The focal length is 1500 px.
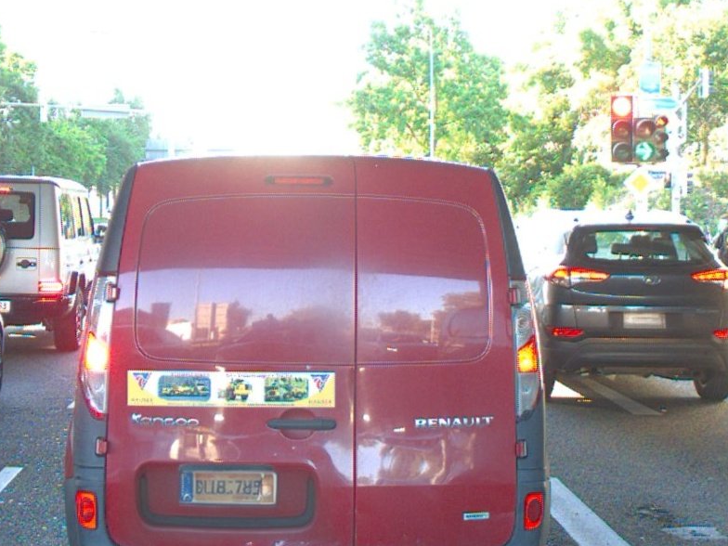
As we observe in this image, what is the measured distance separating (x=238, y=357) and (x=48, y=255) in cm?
1223

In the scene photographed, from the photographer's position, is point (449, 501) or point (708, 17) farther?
point (708, 17)

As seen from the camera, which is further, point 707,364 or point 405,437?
point 707,364

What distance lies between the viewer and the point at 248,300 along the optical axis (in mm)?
5076

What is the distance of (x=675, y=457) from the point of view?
406 inches

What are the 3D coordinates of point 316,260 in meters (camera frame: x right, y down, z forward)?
(-0.16, -0.04, 5.09)

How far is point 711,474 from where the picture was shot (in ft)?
31.3

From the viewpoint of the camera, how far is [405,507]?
5.10m

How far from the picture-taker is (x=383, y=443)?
507 cm

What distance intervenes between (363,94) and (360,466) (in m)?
69.8

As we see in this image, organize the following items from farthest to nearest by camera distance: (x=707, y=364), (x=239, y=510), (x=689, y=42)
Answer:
(x=689, y=42)
(x=707, y=364)
(x=239, y=510)

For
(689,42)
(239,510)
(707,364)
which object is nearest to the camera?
(239,510)

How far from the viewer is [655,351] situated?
12754 mm

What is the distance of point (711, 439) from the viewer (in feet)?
36.3

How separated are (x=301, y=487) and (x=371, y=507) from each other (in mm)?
257

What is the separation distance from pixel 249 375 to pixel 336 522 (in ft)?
1.82

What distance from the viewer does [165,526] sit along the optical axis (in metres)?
5.04

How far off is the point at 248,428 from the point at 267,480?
20cm

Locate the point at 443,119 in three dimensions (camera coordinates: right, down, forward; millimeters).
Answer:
(3829, -7110, 72865)

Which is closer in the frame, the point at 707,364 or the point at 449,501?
the point at 449,501

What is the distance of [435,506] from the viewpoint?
510 cm

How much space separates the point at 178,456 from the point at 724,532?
3.82 meters

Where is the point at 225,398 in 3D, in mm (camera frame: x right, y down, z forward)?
(-467, 402, 5041)
